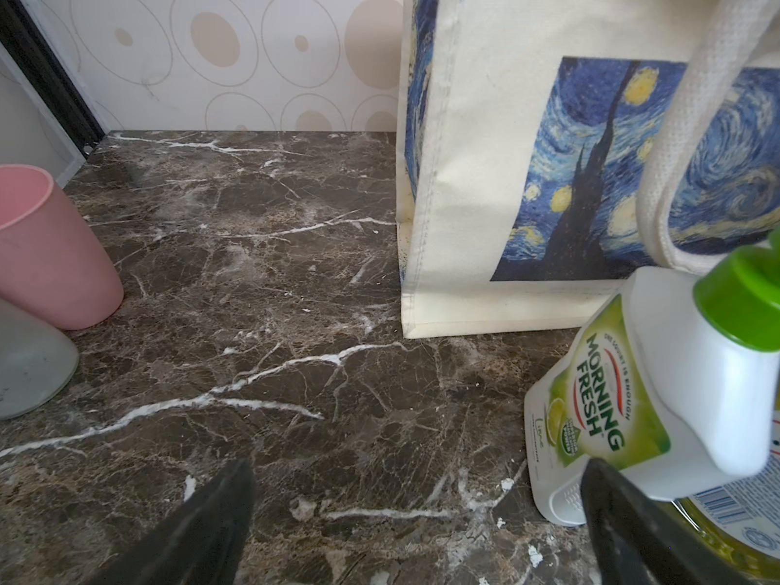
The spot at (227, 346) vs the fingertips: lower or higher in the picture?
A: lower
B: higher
B
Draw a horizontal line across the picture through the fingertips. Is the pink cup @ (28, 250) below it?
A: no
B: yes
A
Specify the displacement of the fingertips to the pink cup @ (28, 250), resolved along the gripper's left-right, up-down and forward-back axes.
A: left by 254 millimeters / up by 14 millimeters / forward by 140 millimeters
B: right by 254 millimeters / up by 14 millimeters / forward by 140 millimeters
A
